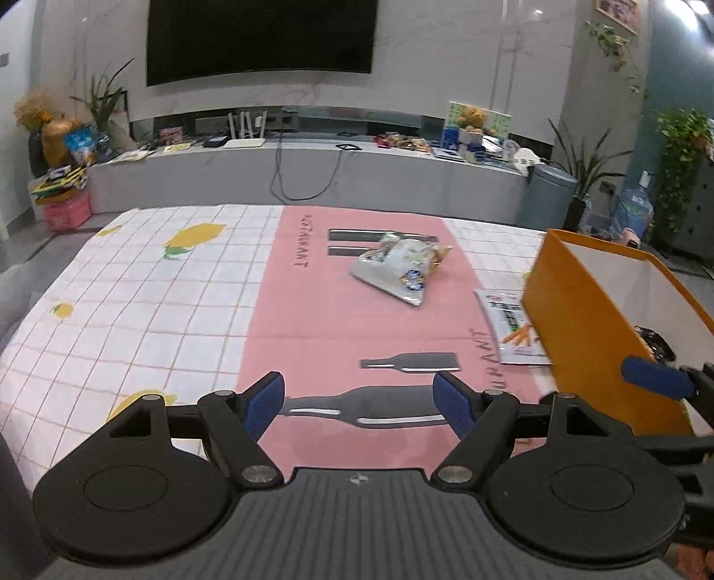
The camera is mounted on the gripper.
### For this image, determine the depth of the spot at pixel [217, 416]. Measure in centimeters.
8.1 cm.

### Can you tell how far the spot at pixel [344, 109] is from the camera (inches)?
59.8 in.

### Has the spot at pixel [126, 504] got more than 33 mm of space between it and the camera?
Yes.

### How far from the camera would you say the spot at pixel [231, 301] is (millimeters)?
361 mm.

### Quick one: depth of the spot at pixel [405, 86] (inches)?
56.5 in.

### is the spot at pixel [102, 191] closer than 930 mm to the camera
No.

